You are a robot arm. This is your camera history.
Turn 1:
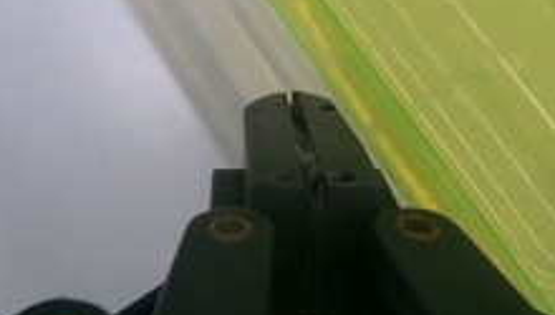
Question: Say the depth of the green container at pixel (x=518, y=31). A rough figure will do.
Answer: 139 mm

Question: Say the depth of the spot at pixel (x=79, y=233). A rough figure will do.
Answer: 131 mm

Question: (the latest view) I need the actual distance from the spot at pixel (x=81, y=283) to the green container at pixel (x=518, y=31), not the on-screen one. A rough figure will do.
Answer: 123 mm

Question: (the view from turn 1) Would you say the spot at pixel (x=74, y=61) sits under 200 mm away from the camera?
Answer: yes

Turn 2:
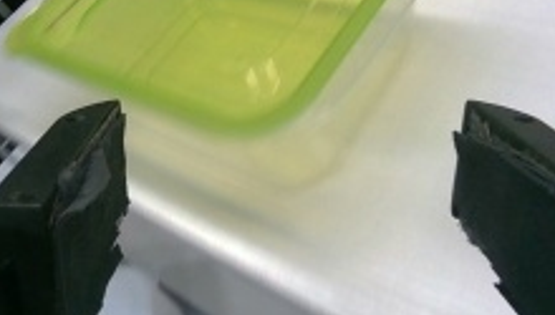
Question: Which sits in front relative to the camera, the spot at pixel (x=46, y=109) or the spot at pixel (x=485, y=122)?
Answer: the spot at pixel (x=485, y=122)

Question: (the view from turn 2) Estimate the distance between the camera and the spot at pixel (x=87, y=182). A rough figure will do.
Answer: 81 mm

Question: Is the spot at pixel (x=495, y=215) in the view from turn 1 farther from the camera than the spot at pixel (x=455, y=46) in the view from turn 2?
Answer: no

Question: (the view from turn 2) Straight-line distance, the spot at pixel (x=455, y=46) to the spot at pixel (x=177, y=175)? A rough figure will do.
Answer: 116 mm

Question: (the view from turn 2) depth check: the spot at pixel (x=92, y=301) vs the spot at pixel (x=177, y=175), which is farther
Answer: the spot at pixel (x=177, y=175)

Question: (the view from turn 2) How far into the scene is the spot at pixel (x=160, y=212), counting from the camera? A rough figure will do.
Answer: 206 mm

